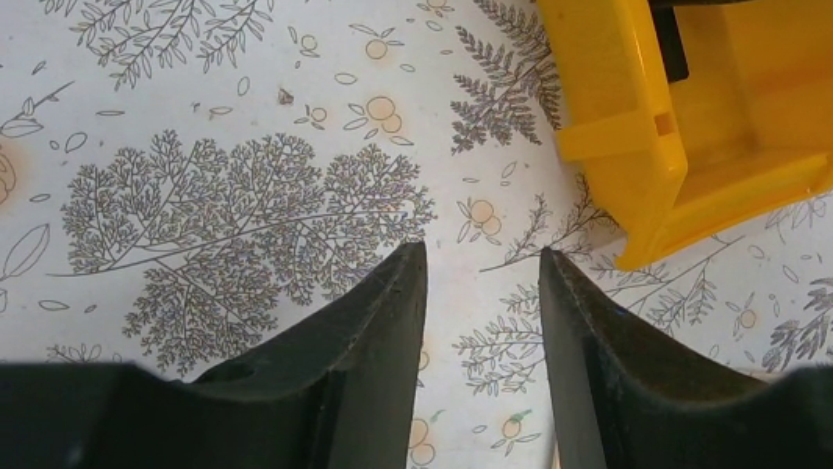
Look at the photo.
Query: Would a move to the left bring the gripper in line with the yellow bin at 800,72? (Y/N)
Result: N
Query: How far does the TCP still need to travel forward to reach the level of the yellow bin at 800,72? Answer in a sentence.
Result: The along-axis distance from the fingertips to the yellow bin at 800,72 works out to 133 millimetres.
